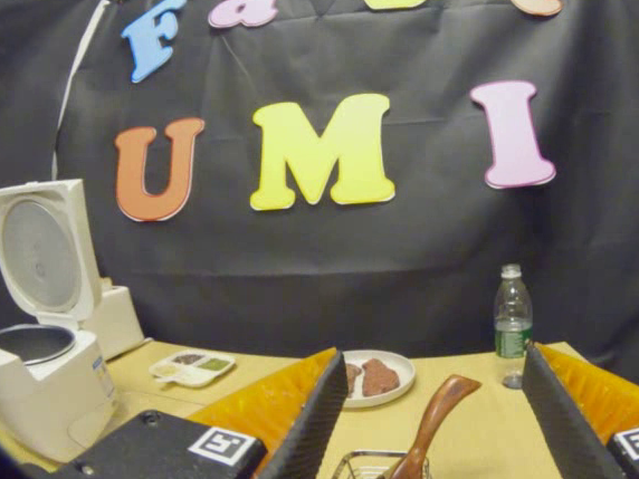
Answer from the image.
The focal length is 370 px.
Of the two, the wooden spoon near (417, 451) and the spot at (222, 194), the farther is the spot at (222, 194).
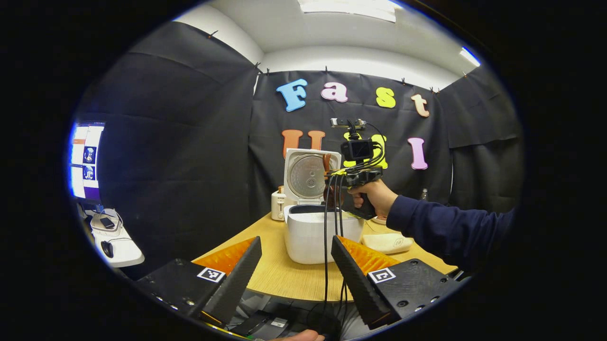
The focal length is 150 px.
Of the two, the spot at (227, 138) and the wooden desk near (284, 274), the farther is the spot at (227, 138).
